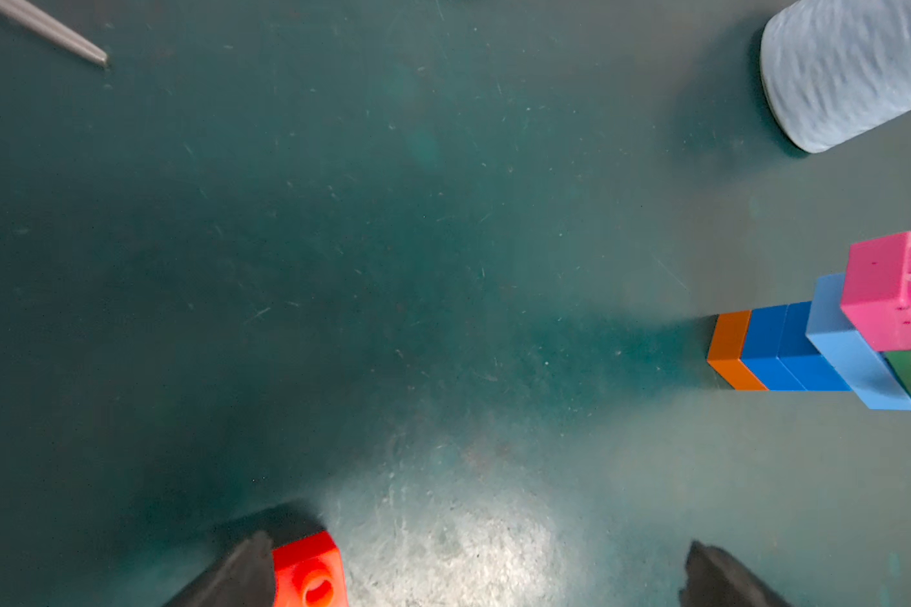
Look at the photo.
To separate the pale blue mug from the gripper, is it good advice to move the pale blue mug toward the camera image's left? No
Which half of the photo could be discarded by mistake without losing the pale blue mug, left or right? Left
If the image is revealed gradually from the bottom up, which of the pale blue mug or the pink brick located at x=897, y=283 appears last? The pale blue mug
If a depth image from this camera shows near things brighter, would the pink brick located at x=897, y=283 appear brighter than the pale blue mug? Yes
Suppose you stand behind the camera facing the same way. Which shoulder, right or left, is the pink brick located at x=897, y=283 closer to? Right
